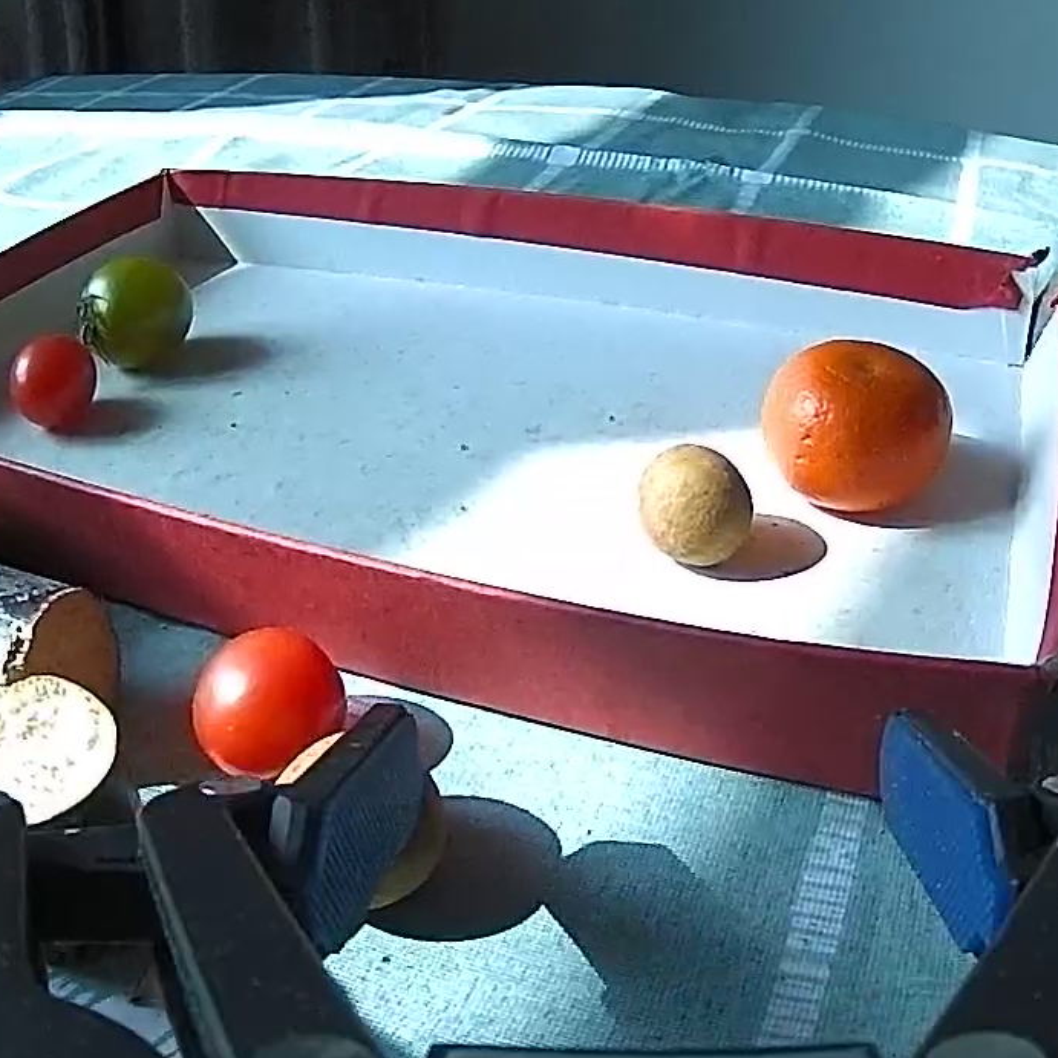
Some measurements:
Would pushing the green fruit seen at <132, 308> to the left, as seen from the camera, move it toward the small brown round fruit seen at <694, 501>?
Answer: no
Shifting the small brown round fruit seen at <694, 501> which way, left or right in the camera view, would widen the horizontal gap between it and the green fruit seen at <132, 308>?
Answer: right
